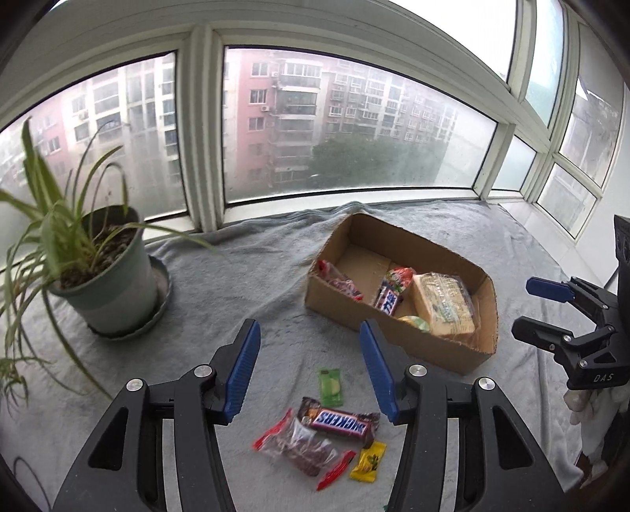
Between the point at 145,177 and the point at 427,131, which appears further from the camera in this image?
the point at 427,131

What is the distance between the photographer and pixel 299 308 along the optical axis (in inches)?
12.08

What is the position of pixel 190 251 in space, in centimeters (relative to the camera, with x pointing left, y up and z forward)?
(18.9, 1.7, 35.2)

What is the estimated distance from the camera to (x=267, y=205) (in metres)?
0.435

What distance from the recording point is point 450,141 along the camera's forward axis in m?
0.526

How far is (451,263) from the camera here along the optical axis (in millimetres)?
343

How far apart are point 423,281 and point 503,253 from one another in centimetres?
38.1

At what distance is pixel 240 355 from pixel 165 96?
35.9 centimetres

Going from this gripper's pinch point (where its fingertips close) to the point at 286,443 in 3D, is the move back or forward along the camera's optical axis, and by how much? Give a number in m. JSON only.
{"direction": "forward", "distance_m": 0.038}

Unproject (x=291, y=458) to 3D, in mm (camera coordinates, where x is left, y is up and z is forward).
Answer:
(16, -170, 159)

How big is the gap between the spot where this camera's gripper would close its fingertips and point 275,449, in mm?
149

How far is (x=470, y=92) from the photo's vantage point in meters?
0.357

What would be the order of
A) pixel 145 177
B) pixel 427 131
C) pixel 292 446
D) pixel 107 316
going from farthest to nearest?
pixel 427 131 > pixel 145 177 > pixel 107 316 > pixel 292 446

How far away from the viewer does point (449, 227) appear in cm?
51.4

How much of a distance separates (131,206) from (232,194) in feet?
0.650

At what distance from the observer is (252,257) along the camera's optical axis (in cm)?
36.1

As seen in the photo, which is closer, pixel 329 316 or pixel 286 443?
pixel 286 443

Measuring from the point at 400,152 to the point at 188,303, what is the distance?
0.526 m

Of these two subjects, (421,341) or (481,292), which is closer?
(421,341)

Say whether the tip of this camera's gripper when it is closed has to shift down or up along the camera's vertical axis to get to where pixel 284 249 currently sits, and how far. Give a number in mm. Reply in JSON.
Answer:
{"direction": "up", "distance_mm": 54}

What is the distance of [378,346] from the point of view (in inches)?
3.61

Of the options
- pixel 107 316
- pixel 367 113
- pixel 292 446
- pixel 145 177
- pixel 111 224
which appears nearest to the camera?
pixel 292 446

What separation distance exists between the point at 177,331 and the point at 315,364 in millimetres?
169

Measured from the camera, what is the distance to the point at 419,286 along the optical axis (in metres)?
0.309

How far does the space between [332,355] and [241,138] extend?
0.346 m

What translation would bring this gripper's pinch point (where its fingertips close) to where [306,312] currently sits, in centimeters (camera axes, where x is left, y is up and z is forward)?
(0.5, -2.8, 17.3)

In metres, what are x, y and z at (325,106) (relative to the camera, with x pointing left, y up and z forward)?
(-0.027, 0.271, 0.359)
